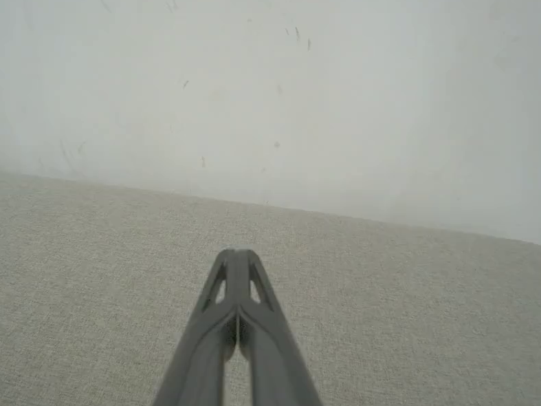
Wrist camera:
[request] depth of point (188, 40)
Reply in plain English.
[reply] Point (188, 40) is at a depth of 489 mm.
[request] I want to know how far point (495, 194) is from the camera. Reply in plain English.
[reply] The depth of point (495, 194) is 588 mm.
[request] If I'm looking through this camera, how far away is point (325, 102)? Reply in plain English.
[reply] Seen from the camera, point (325, 102) lies at a depth of 525 mm.
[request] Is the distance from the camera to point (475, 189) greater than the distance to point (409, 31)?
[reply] yes
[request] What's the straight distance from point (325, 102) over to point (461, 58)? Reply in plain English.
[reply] Taking depth into account, point (325, 102) and point (461, 58) are 187 mm apart.
